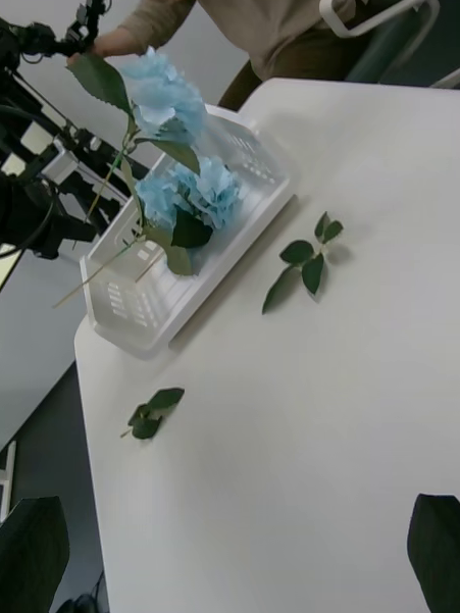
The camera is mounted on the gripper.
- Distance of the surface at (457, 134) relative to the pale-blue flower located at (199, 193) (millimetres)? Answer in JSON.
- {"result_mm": 361}
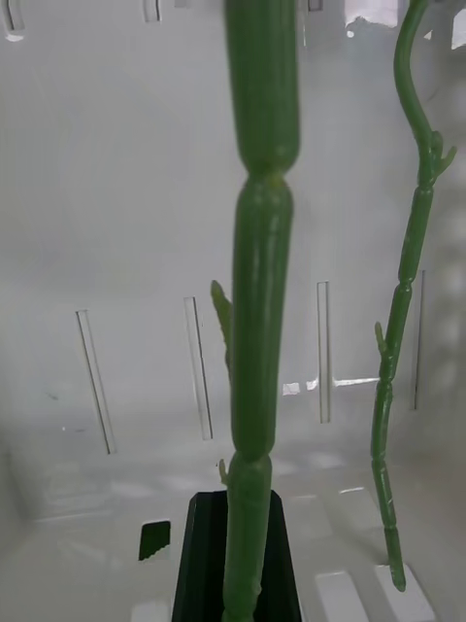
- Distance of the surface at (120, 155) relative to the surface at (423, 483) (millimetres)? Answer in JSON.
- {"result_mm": 210}
